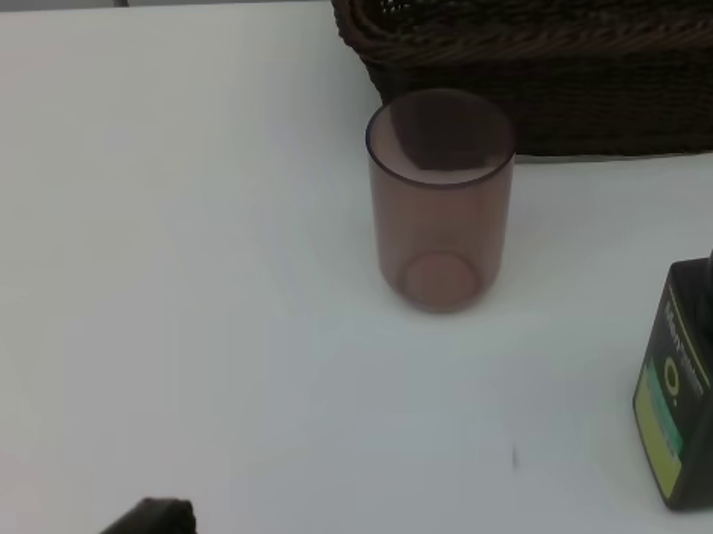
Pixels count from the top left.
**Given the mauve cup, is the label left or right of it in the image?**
right

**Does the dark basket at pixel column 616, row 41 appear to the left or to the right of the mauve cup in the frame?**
right

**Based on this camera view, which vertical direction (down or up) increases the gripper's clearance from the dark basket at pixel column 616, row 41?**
down

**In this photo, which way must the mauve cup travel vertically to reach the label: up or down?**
down

